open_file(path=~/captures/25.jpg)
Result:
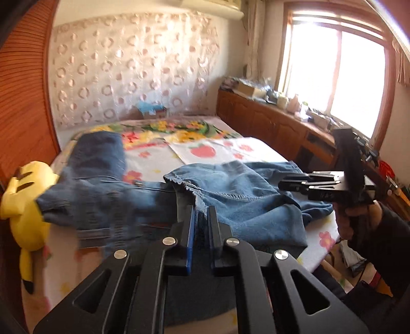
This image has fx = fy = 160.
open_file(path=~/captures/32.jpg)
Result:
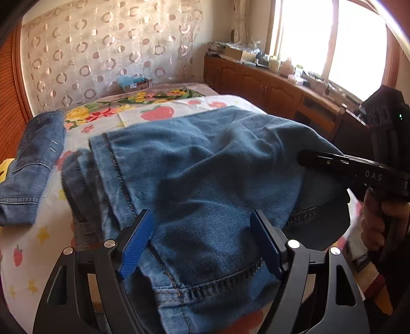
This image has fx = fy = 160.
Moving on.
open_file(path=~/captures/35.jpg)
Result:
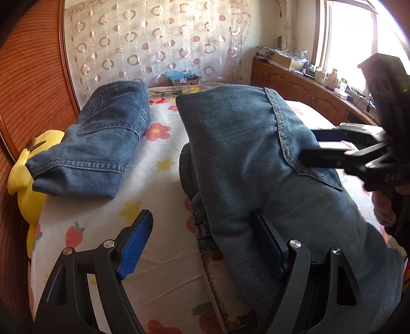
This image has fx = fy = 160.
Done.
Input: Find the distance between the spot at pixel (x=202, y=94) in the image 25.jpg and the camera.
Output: ~82.2 inches.
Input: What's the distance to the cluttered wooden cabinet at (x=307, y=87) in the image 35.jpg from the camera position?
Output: ~43.3 inches.
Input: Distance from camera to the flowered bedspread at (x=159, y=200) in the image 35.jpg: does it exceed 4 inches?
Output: Yes.
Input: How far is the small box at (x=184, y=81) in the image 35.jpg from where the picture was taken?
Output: ~63.0 inches.
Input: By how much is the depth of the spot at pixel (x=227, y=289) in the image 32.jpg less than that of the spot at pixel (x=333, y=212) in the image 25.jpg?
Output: 9.3 inches.
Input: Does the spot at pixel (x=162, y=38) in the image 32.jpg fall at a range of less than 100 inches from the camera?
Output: Yes.
